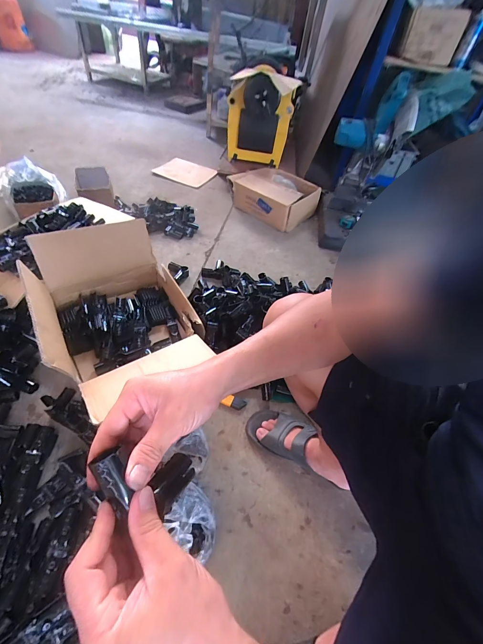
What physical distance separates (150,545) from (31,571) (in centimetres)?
51.4

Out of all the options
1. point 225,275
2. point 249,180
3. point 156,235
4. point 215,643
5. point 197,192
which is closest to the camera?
point 215,643

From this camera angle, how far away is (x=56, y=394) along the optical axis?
769 millimetres

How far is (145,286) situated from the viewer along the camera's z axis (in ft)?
3.062

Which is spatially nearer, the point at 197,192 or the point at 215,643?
the point at 215,643

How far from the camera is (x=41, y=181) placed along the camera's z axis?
131.3cm

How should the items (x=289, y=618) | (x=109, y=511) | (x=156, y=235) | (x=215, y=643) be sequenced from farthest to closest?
(x=156, y=235) → (x=289, y=618) → (x=109, y=511) → (x=215, y=643)

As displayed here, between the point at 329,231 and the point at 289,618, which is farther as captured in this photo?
the point at 329,231

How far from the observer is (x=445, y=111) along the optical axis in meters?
1.644

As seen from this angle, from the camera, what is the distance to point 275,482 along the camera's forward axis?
0.687 m

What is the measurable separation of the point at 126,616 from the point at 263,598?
1.719 feet

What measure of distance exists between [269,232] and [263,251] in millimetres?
140

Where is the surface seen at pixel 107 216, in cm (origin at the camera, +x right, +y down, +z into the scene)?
(-53.4, -42.2, 115.7)

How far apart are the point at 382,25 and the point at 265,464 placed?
68.55 inches

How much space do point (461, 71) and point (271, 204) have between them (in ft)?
3.925

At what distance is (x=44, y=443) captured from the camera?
660 mm

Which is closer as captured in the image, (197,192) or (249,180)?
(249,180)

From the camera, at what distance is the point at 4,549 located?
0.526 meters

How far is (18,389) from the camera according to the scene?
29.29 inches

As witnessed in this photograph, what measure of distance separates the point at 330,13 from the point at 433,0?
53.8 cm

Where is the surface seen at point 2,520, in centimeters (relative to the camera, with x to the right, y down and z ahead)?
(-44.9, 37.4, 54.5)

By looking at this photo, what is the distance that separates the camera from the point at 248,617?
1.807 feet

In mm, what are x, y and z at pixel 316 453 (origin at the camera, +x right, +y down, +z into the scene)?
(171, 300, 659)
